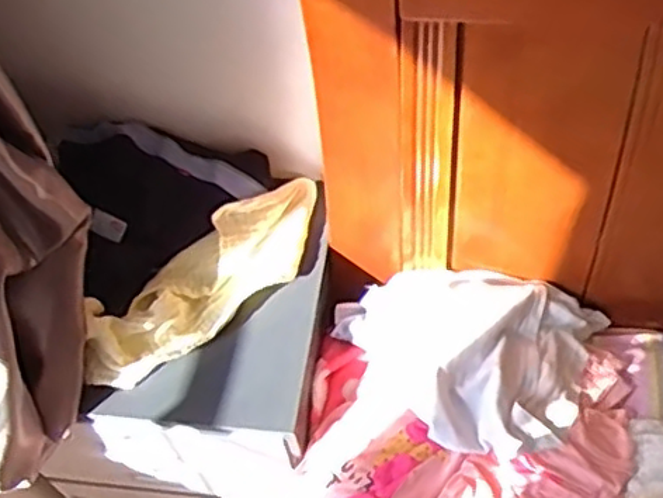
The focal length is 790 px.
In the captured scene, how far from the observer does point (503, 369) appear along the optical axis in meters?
0.964

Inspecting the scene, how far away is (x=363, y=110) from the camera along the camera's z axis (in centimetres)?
92.0

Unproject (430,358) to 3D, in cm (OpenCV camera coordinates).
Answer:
(12.4, 13.6, 98.0)

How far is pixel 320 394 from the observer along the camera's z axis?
1010 millimetres

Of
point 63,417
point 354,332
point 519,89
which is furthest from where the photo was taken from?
point 354,332

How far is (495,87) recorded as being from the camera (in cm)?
85.0

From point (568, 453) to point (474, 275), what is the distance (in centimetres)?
25.1

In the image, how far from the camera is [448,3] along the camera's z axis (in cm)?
78.2

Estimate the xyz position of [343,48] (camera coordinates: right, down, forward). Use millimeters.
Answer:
(13, -215, 844)

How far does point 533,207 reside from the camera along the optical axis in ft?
3.085

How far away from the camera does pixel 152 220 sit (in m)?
1.036

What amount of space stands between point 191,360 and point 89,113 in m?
0.379

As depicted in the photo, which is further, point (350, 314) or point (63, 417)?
point (350, 314)

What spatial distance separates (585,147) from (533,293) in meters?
0.223

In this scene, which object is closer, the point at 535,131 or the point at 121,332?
the point at 535,131

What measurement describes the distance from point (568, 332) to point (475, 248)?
0.169 metres

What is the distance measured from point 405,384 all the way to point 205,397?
0.811ft

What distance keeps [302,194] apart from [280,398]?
0.290 meters

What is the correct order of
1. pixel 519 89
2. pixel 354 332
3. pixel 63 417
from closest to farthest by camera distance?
pixel 519 89 → pixel 63 417 → pixel 354 332

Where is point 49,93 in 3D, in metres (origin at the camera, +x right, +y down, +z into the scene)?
(-0.363, -0.200, 1.026)

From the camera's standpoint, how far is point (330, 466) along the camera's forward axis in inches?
38.39

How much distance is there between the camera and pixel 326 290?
1054 millimetres
